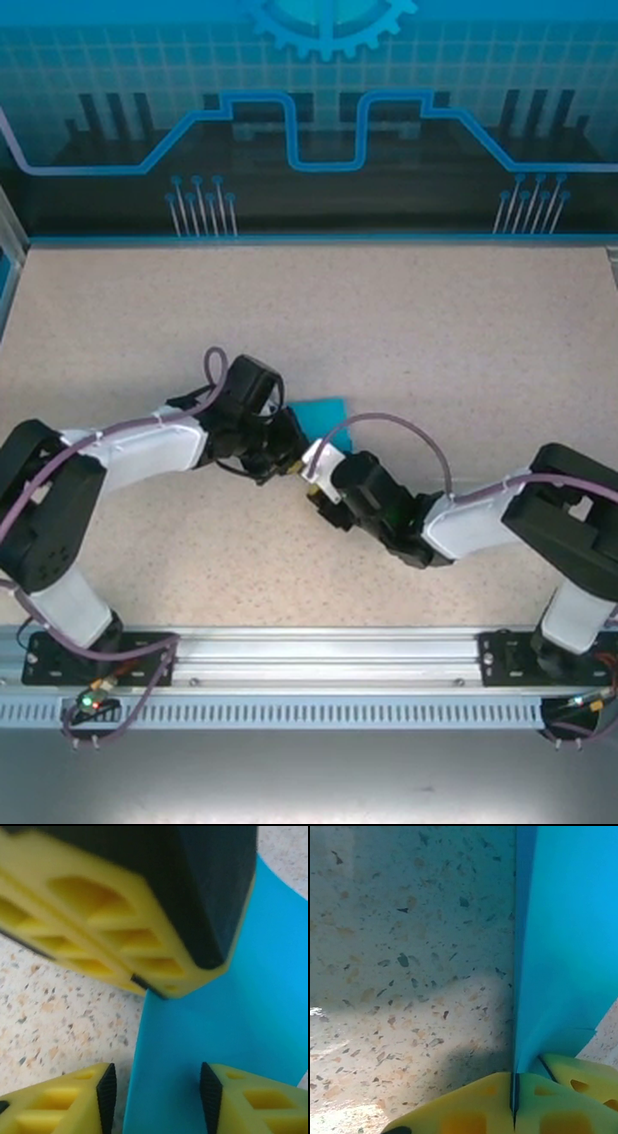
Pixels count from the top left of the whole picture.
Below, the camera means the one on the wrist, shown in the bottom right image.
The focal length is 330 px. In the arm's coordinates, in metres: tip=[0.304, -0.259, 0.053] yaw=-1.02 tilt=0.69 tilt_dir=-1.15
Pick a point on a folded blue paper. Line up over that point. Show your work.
Folded blue paper: at (605, 892)
Going straight down, the gripper lands at: (441, 1014)
Error right in the picture ≈ 0.080 m
Error up in the picture ≈ 0.031 m
Picture right, in the arm's axes = (cos(yaw), sin(yaw)) = (cos(-1.02), sin(-1.02)) = (0.523, -0.852)
Picture up, in the arm's axes = (-sin(yaw), cos(yaw)) = (0.852, 0.523)
Move = error right × picture right + error up × picture up = 0.080 × (0.523, -0.852) + 0.031 × (0.852, 0.523) = (0.068, -0.052) m
Target = tip + move = (0.304, -0.259) + (0.068, -0.052) = (0.372, -0.311) m
Distance to move = √(0.068² + (-0.052)²) = 0.086 m
Lined up to begin with (within 0.02 m)? 0.086 ≥ 0.02, so no
